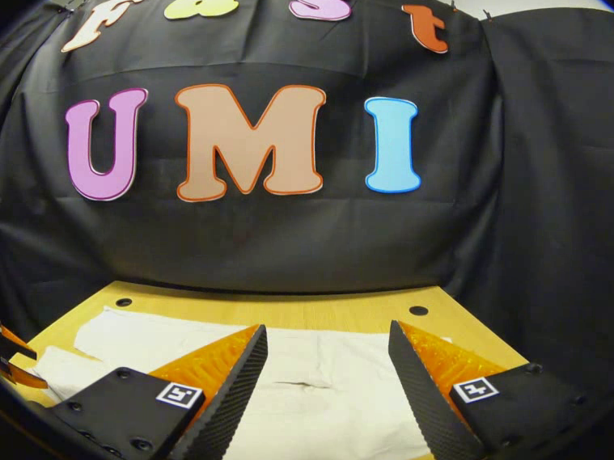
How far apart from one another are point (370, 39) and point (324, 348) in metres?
0.82

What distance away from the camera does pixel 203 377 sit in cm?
9.0

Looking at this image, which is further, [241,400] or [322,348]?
[322,348]

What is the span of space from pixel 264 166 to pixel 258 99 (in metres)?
0.16

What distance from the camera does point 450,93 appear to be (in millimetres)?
523

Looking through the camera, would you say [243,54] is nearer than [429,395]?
No

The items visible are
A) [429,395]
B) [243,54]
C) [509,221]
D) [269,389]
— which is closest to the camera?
[429,395]

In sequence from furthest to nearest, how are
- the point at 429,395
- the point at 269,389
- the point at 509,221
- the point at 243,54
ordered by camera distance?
the point at 509,221
the point at 243,54
the point at 269,389
the point at 429,395

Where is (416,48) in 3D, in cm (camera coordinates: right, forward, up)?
(29.3, 49.0, 56.7)

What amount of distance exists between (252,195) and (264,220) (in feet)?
0.22

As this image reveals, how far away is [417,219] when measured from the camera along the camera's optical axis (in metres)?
0.57

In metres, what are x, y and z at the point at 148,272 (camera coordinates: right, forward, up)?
(-0.409, 0.566, -0.128)

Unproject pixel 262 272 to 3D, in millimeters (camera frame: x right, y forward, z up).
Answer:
(-104, 587, -112)

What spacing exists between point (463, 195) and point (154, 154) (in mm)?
747

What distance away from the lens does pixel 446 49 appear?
507mm

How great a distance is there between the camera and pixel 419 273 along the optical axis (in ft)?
2.09

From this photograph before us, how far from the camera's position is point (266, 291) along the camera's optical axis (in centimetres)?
62.1

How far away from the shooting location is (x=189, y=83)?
0.41 metres

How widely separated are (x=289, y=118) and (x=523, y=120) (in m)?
0.67

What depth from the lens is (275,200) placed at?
1.715 feet

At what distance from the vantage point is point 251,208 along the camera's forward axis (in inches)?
20.51

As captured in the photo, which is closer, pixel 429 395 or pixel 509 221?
pixel 429 395

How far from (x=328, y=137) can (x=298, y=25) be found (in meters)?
0.35
